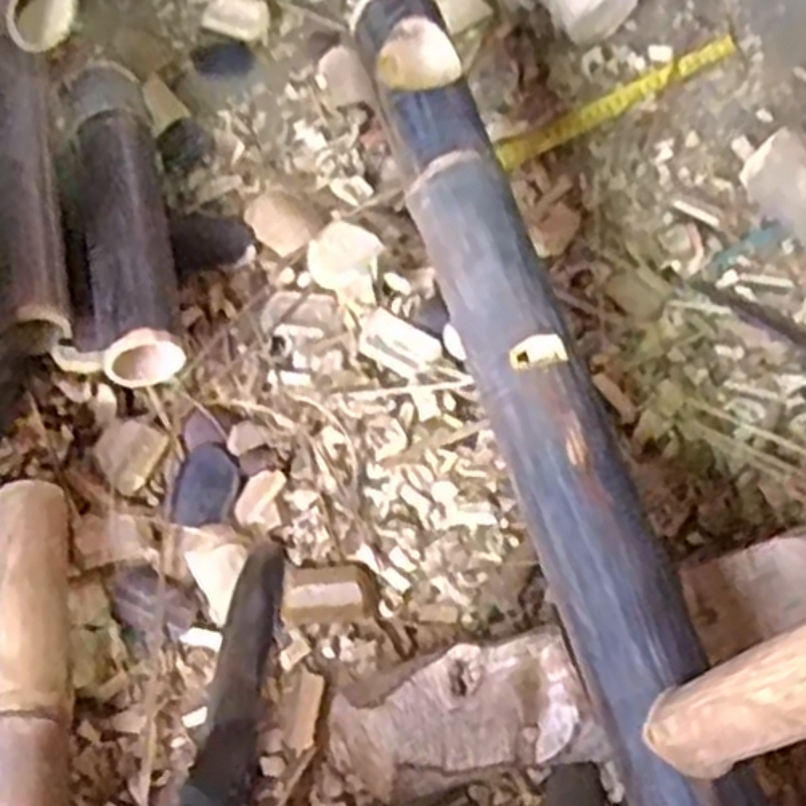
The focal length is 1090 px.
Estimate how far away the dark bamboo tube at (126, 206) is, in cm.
79.2
